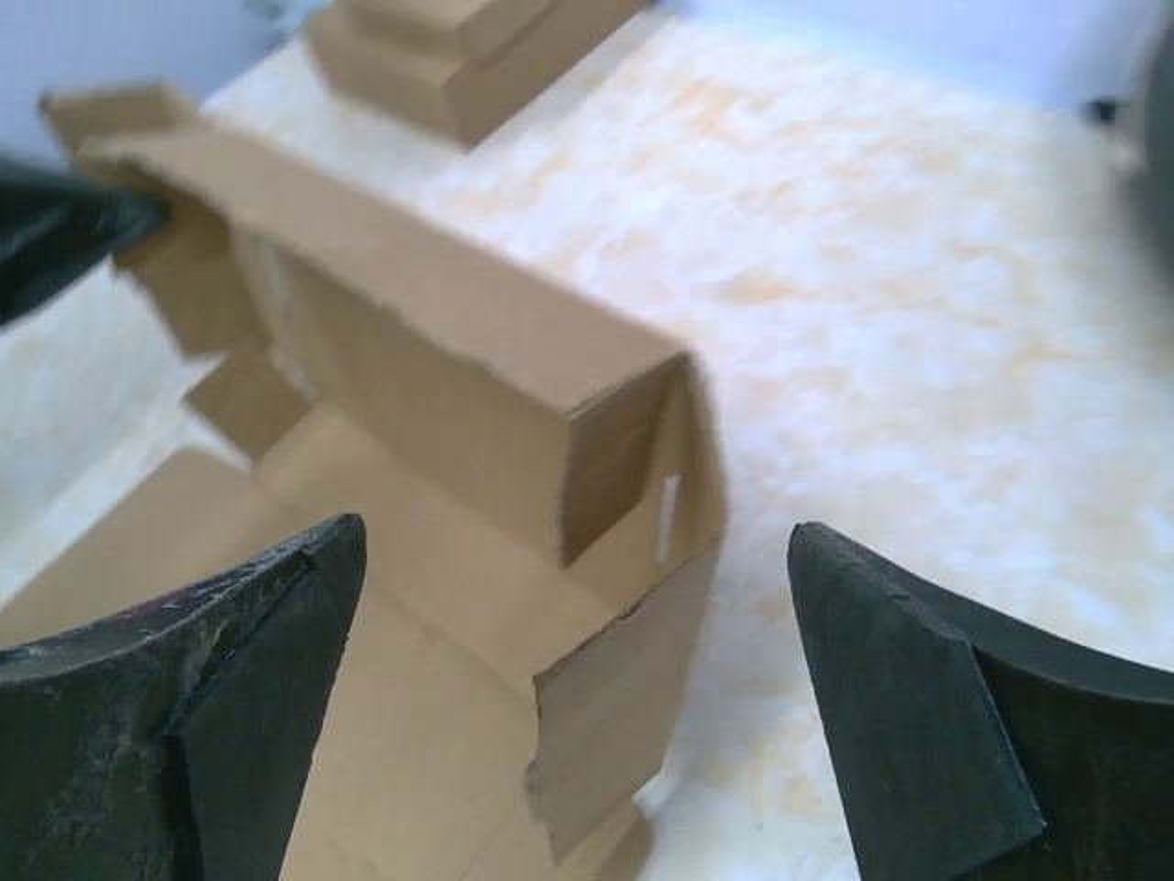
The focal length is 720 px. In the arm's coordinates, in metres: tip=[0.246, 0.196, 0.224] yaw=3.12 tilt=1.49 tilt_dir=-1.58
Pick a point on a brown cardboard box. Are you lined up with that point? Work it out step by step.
Brown cardboard box: pixel (580, 613)
Spot straight below the gripper: (637, 762)
Error right in the image ≈ -0.026 m
Error up in the image ≈ 0.070 m
Image right, in the arm's axes = (cos(yaw), sin(yaw)) = (cos(3.12), sin(3.12)) = (-1.000, 0.022)
Image up, in the arm's axes = (-sin(yaw), cos(yaw)) = (-0.022, -1.000)
Move = error right · image right + error up · image up = -0.026 · (-1.000, 0.022) + 0.070 · (-0.022, -1.000) = (0.024, -0.071) m
New position = tip + move = (0.246, 0.196) + (0.024, -0.071) = (0.270, 0.125) m
Distance to move = √(0.024² + (-0.071)²) = 0.075 m
Lined up (within 0.02 m)? 0.075 ≥ 0.02, so no
